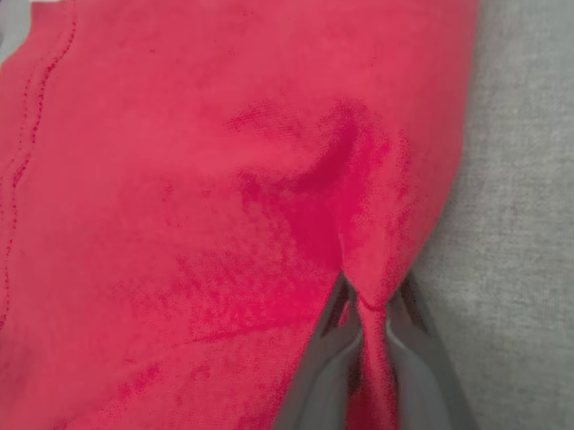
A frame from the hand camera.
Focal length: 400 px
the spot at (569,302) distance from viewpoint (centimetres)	8.2
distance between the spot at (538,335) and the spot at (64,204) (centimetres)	20.7
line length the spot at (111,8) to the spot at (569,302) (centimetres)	27.4
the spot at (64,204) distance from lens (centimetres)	21.1
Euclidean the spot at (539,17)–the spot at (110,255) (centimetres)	17.6
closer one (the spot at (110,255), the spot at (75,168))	spot at (110,255)
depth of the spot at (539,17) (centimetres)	10.2
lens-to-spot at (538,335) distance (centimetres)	8.4
